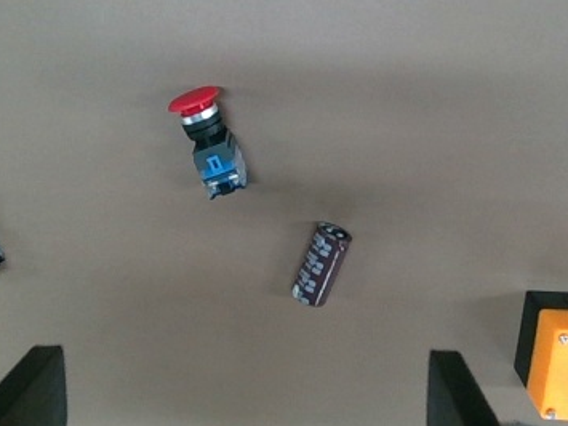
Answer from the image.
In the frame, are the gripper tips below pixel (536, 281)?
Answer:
yes
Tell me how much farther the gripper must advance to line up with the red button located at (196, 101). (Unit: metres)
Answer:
0.29
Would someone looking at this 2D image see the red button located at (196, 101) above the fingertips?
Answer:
yes
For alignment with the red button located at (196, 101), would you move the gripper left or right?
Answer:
left
